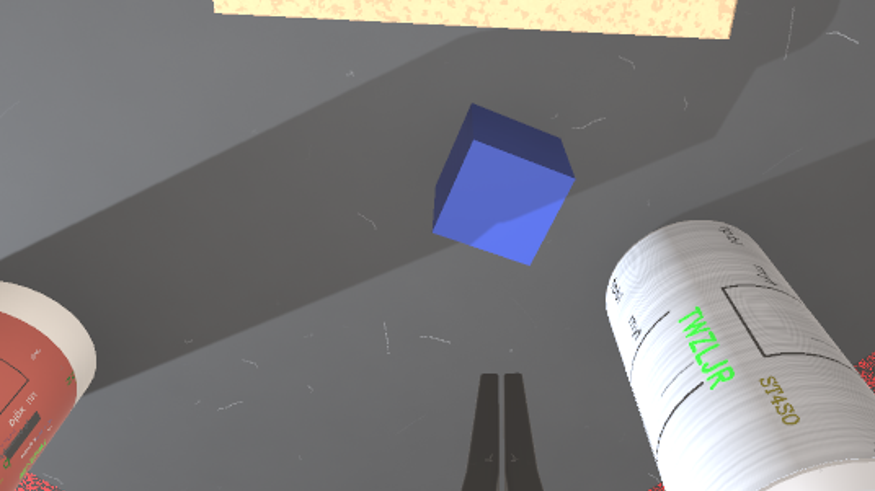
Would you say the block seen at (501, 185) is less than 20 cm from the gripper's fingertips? yes
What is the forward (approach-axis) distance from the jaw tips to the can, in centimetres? 0.9
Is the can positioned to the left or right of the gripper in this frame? right
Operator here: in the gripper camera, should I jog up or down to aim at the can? down
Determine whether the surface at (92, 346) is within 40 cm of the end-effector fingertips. yes
